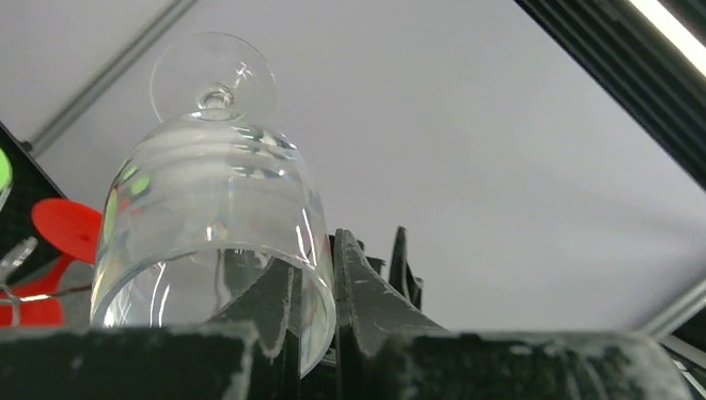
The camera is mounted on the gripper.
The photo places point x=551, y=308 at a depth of 837 millimetres.
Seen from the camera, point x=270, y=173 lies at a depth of 142 millimetres.
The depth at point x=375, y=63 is 861 millimetres.
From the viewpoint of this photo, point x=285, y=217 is 131 millimetres away.
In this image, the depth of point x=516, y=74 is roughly 836 millimetres.
